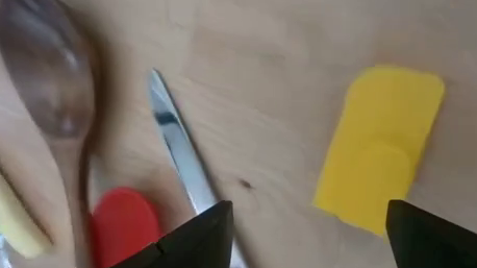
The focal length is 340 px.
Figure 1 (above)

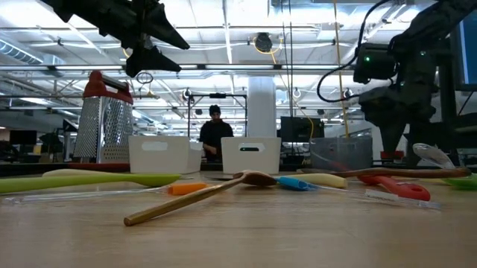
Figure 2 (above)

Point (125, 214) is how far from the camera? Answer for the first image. 6.8 inches.
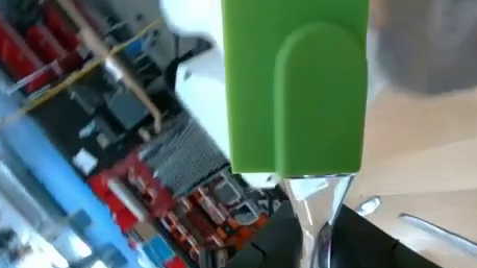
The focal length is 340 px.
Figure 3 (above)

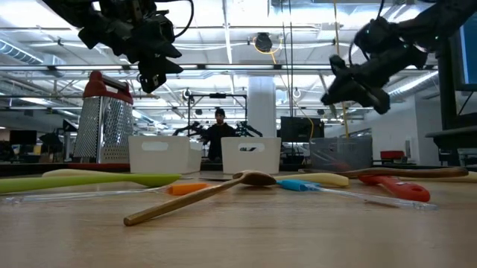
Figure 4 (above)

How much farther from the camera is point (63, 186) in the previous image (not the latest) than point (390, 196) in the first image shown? 154.0 inches.
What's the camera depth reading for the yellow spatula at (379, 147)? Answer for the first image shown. 4.6 inches.
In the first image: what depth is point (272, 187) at 5.8 inches.
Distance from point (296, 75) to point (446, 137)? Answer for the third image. 9.2 inches.
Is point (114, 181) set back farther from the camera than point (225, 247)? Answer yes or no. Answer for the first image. Yes.
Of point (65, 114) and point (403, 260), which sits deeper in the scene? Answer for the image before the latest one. Point (65, 114).
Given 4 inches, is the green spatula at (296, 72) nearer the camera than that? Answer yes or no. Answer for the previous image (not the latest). Yes.
